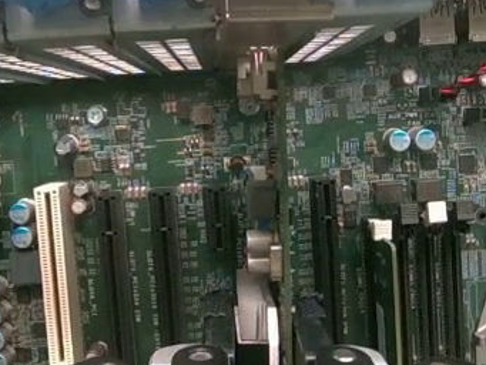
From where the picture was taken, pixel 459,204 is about 8in away.
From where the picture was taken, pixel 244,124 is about 8in away.
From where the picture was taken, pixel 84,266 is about 9in away.
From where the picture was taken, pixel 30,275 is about 8in away.
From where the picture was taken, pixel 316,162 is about 9in away.
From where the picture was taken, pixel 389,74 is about 8in away.
